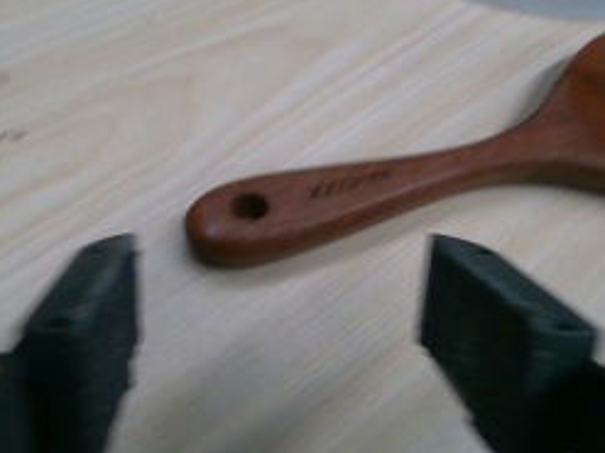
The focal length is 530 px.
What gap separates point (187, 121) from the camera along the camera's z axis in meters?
0.166

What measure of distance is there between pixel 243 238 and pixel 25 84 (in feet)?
0.309

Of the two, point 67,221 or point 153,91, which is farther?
point 153,91

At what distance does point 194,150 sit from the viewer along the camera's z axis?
160 millimetres

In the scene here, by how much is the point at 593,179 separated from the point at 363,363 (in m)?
0.096

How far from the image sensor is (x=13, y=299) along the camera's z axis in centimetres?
12.6

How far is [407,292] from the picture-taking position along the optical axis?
0.147 meters

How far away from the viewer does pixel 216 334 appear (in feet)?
0.431

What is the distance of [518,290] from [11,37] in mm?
179

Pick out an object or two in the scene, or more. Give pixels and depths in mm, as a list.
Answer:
- wooden spoon [478,160]: 164 mm

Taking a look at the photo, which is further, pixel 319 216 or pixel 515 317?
pixel 319 216

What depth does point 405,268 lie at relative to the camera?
15.1 centimetres

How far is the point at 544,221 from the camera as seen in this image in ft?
0.548

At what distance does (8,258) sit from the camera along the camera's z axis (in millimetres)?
132

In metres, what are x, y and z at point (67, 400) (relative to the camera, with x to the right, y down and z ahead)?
(-0.031, 0.023, 0.066)

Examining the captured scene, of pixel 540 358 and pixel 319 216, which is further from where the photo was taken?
pixel 319 216

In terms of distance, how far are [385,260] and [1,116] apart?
124mm

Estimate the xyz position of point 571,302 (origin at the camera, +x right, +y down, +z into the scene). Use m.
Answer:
(0.072, 0.021, 0.153)
